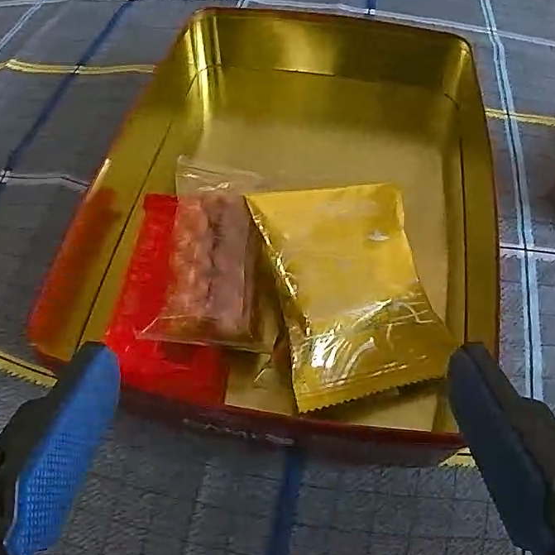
Determine the physical width of the yellow packet. A rough figure will do.
56 mm

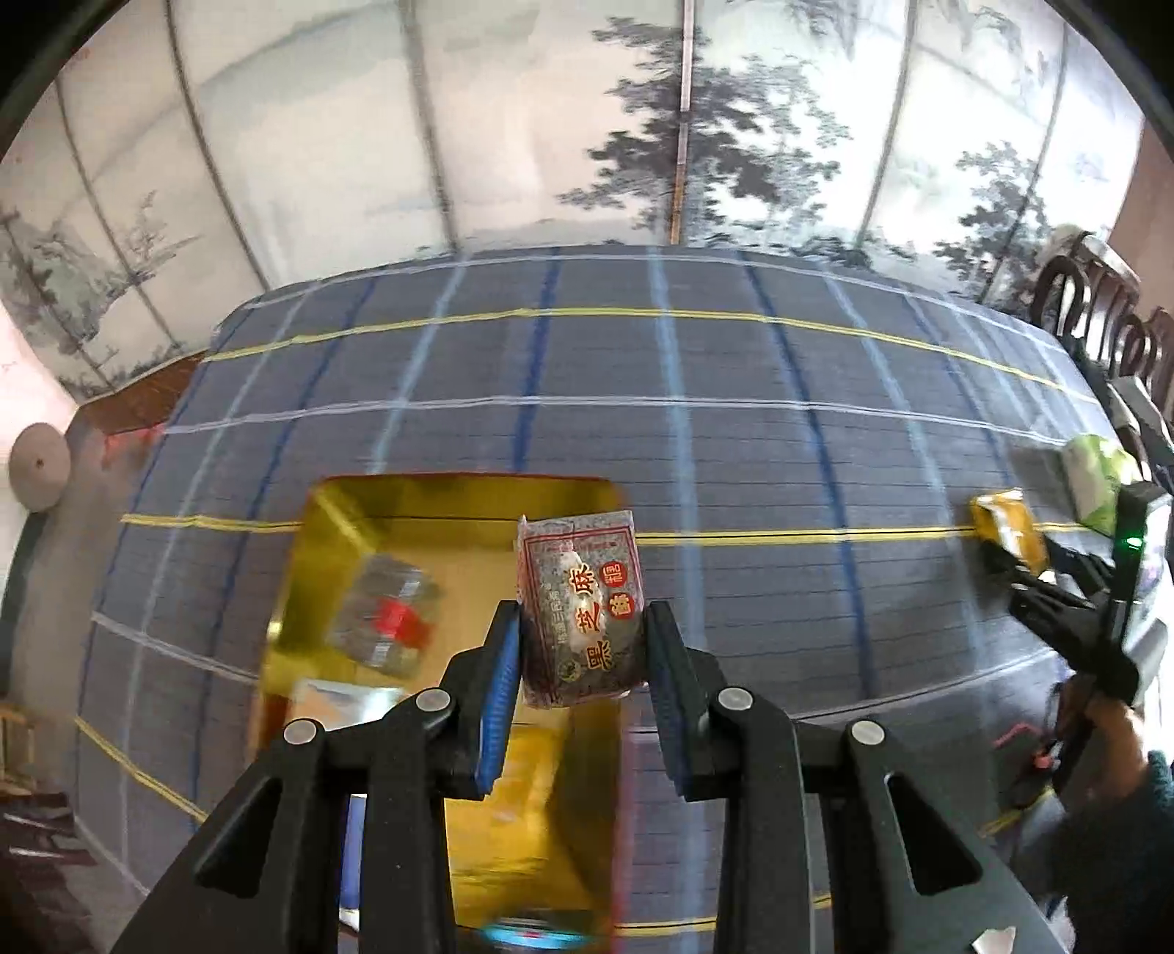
Determine the physical width of the snack packet. A rough figure will do.
30 mm

